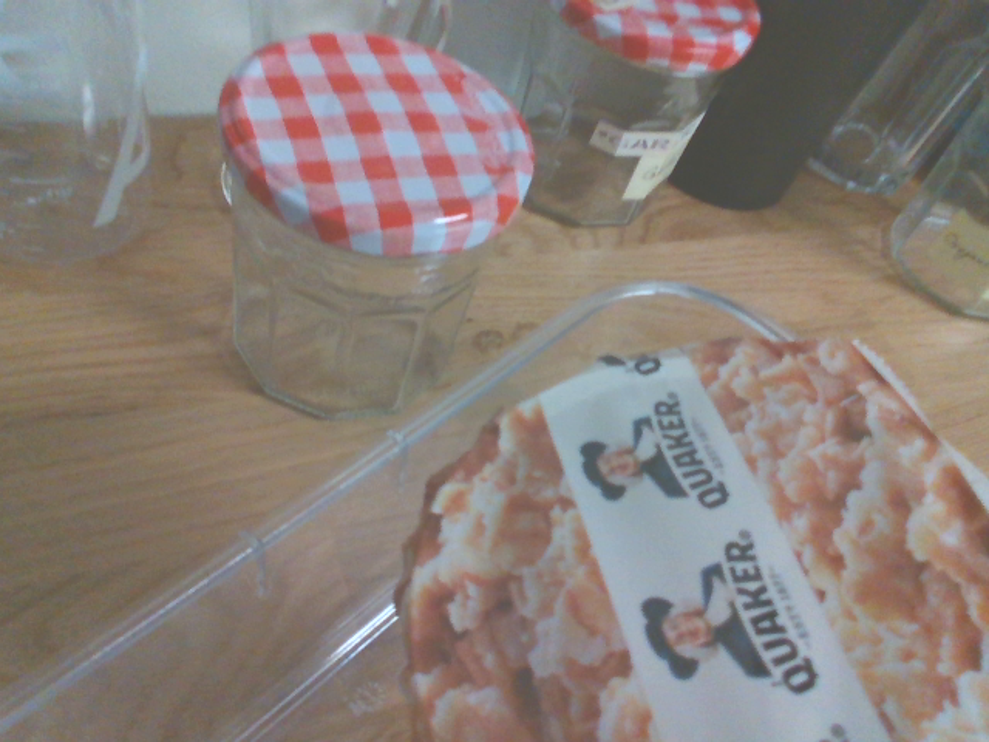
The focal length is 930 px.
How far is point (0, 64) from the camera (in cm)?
24.8
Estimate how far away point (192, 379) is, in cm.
30.6
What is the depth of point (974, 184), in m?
0.395
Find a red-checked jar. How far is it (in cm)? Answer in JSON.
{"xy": [370, 218], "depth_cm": 23.3}
